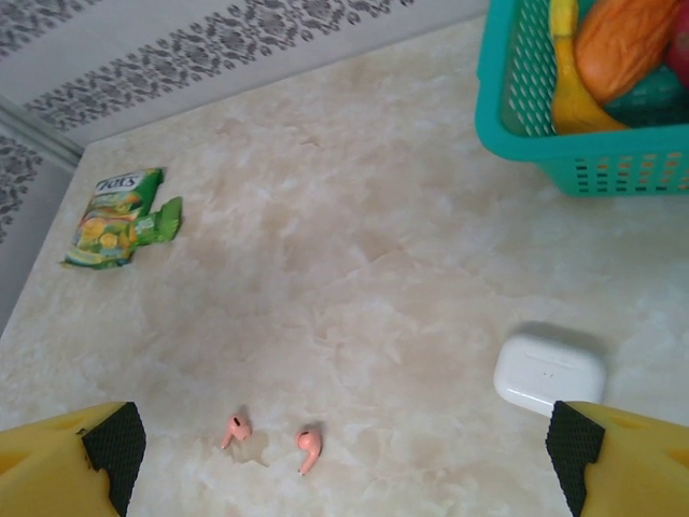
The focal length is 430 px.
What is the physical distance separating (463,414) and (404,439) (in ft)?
0.149

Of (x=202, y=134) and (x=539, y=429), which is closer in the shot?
(x=539, y=429)

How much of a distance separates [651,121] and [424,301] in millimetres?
203

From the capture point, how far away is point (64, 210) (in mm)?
696

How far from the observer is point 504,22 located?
0.852 ft

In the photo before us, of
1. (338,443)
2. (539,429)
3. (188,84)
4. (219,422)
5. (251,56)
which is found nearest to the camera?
(539,429)

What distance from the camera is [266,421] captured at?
0.353m

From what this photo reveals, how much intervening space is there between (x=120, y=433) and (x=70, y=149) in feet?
2.770

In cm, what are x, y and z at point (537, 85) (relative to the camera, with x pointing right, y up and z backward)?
(13.0, 11.9, -28.2)

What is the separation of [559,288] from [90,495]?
0.284 meters

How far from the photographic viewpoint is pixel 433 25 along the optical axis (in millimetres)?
440

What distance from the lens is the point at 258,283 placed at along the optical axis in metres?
0.418

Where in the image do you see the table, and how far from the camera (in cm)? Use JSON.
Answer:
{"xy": [355, 248], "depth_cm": 37.9}

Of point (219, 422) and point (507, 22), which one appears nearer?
point (507, 22)

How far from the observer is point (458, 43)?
418mm

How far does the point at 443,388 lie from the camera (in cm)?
29.5

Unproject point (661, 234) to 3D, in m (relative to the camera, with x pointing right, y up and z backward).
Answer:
(0.203, 0.018, -0.268)

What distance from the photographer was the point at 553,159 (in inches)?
8.45
